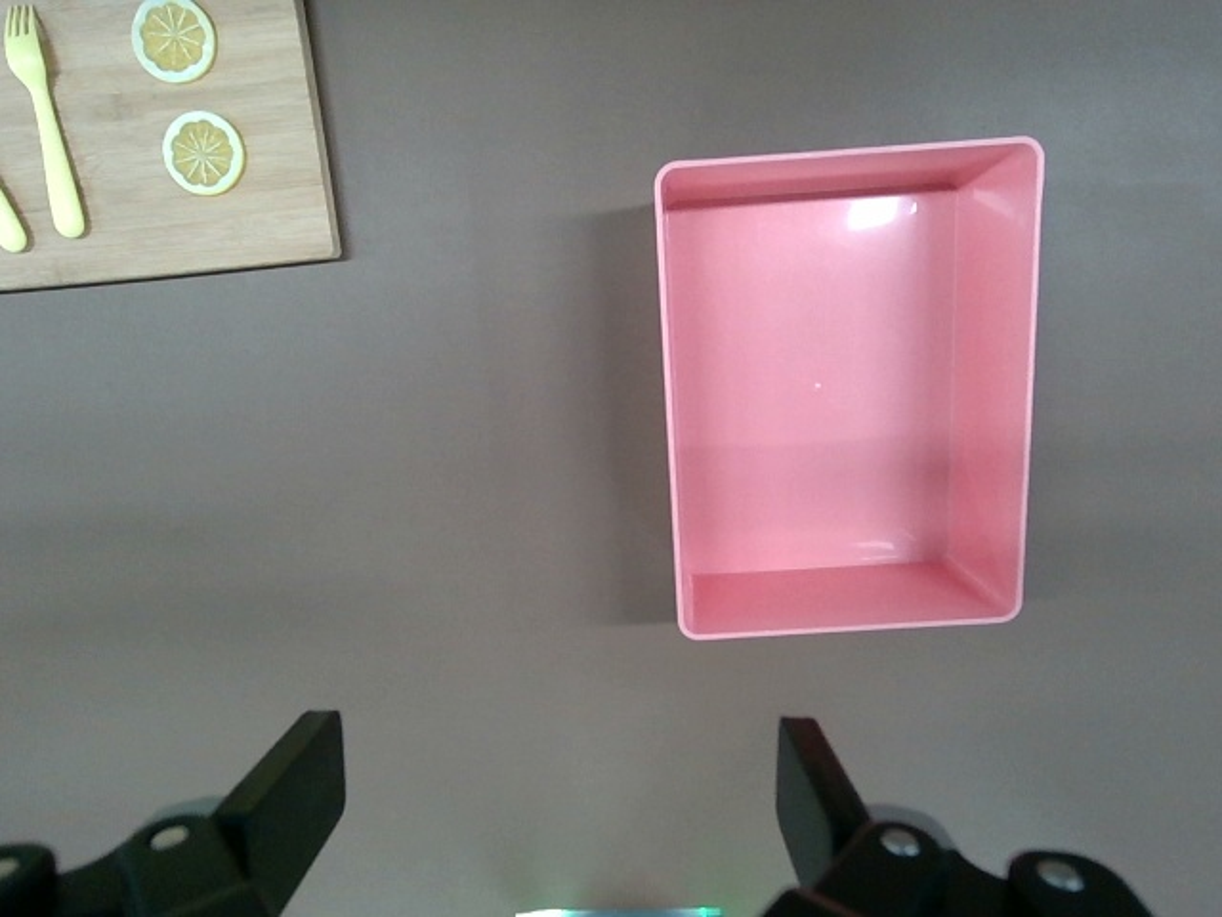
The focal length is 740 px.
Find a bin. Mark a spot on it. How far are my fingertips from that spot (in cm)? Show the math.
Where the fingertips would meet: pixel (567, 730), depth ≈ 16.4 cm
Bin: pixel (993, 383), depth ≈ 52.9 cm
Ahead = object depth − fingertip depth = 52.9 − 16.4 = 36.5 cm
Right of the fingertips ≈ 28.3 cm
Down from the fingertips ≈ -11.6 cm
Straight-line distance = √(ahead² + right² + down²) = √(36.5² + 28.3² + (-11.6)²) = 47.6 cm
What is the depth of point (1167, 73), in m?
0.536
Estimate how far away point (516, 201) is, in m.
0.565
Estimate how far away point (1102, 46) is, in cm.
53.3
